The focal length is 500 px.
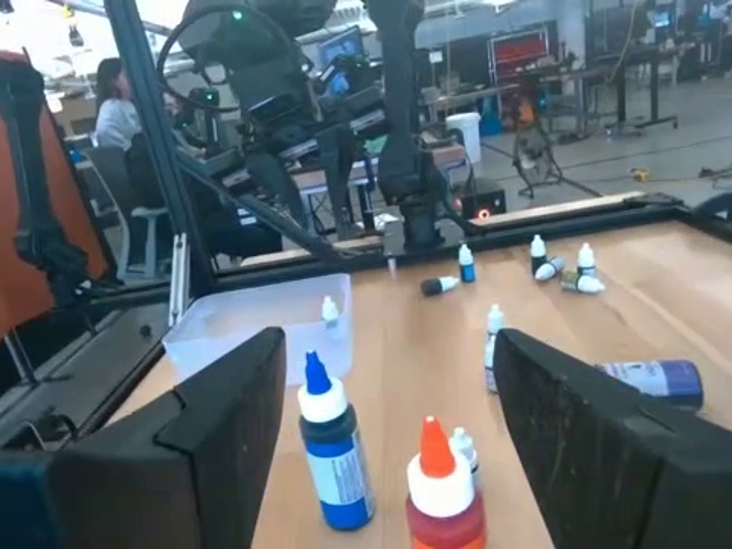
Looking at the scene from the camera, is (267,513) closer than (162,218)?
Yes

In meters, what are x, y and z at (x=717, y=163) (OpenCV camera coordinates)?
(2.560, -0.806, 3.631)

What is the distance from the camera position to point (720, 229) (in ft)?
2.065

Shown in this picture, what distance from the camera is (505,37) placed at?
423.7 centimetres

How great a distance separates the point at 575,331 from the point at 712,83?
4.925 metres

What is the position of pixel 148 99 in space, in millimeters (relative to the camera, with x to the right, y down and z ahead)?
(-314, -252, 694)

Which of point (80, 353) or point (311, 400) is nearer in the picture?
point (311, 400)

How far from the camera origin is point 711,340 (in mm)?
429

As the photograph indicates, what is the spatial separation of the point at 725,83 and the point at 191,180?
4.988m

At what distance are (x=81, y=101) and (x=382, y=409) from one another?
156.56 inches

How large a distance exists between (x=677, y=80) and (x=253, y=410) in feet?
17.310

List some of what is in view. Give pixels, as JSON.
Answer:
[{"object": "tiny white bottle", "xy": [330, 311]}]

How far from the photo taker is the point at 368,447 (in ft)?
1.251

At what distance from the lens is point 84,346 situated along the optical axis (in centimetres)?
289.3

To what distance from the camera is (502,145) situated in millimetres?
4468

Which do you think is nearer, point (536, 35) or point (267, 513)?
point (267, 513)

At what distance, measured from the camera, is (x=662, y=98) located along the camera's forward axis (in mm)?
4359

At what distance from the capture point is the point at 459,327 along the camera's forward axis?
539 mm
